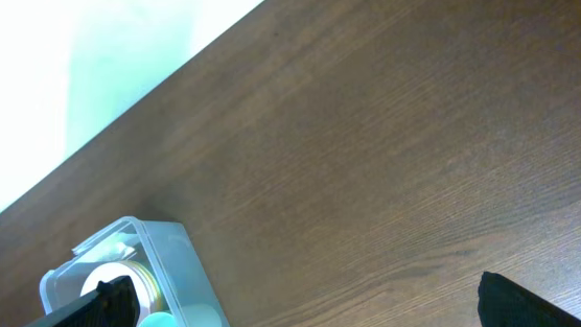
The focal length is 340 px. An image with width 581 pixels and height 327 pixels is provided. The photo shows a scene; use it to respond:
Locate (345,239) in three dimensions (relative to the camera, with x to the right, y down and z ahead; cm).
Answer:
(6.7, 9.2, 40.7)

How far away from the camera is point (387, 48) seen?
1.368ft

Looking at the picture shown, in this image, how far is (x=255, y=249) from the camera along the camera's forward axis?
0.450 m

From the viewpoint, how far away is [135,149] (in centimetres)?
54.8

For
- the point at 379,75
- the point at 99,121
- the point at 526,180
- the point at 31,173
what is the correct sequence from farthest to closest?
1. the point at 31,173
2. the point at 99,121
3. the point at 379,75
4. the point at 526,180

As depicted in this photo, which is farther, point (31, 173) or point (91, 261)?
point (31, 173)

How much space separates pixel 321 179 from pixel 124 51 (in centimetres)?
31.7

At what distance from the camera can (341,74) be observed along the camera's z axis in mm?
436

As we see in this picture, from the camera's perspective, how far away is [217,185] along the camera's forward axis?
0.483 meters

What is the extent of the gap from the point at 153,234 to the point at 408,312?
0.316 m

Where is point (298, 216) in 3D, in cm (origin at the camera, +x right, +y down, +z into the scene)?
(1.0, 6.8, 43.3)

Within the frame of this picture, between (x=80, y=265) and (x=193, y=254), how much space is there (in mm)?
152

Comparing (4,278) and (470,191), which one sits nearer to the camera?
(470,191)

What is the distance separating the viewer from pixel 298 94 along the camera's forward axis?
1.491 feet

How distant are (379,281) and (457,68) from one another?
0.857 ft

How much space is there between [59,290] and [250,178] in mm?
302

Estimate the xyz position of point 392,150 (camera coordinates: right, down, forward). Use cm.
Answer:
(12.1, -1.5, 40.0)

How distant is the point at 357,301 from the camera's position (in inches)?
15.48

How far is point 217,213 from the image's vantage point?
1.567 feet

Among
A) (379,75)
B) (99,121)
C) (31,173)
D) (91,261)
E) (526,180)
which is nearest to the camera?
(526,180)

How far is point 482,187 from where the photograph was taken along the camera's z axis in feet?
1.178

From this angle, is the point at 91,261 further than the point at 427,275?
Yes

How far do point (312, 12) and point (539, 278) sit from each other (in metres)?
0.412
